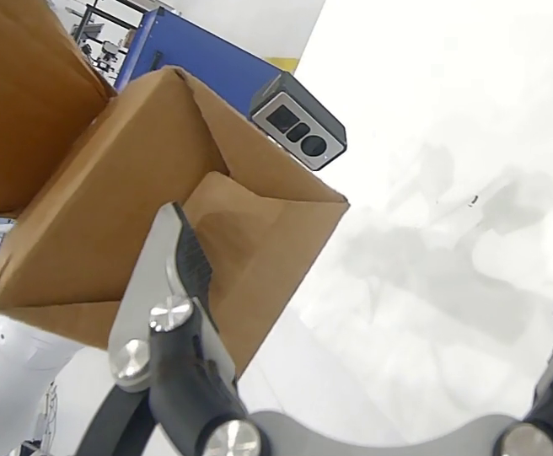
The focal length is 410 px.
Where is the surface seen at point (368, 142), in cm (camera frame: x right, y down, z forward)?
(11.7, -10.3, 48.2)

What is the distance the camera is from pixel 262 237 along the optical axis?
0.183m

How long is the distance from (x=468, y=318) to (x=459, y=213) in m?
0.092

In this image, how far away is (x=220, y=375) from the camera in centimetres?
8.9

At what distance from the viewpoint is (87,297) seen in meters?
0.177

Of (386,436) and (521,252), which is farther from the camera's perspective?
(386,436)

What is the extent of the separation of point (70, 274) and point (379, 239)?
31.6cm

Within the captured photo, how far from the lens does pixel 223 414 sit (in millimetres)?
76

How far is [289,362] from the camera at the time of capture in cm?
51.2

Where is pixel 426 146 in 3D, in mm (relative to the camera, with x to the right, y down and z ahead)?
(159, -84, 398)

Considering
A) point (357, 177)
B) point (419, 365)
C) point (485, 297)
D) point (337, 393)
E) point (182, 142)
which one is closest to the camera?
point (182, 142)

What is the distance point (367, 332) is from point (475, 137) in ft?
0.719

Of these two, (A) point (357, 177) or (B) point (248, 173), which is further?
(A) point (357, 177)

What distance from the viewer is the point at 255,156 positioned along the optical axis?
7.11 inches

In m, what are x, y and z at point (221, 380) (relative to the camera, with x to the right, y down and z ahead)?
(-0.010, 0.030, 0.088)

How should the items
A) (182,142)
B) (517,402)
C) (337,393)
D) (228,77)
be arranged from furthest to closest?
(228,77)
(337,393)
(517,402)
(182,142)

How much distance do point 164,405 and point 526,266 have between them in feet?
0.950

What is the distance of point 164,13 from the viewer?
4.309 ft

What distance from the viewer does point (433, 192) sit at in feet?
1.233

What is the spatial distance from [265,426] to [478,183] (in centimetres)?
32.8

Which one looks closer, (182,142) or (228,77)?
(182,142)

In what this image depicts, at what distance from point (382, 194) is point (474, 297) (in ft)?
0.538

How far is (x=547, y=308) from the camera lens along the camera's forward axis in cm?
26.1
